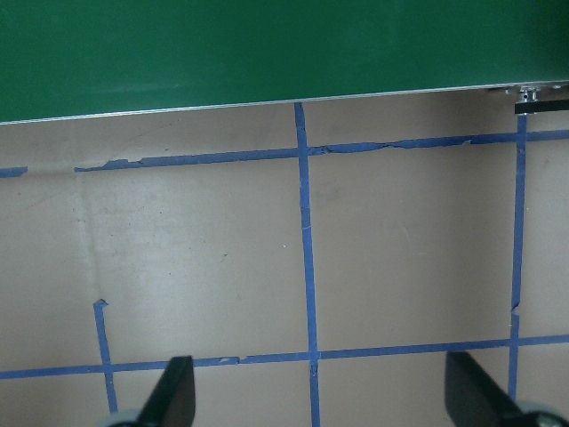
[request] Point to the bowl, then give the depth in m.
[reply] I don't see a bowl.
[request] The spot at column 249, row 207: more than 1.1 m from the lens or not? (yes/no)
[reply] No
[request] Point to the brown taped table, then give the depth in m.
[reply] column 204, row 258, 0.476 m
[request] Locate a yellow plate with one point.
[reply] I can't see the yellow plate here.
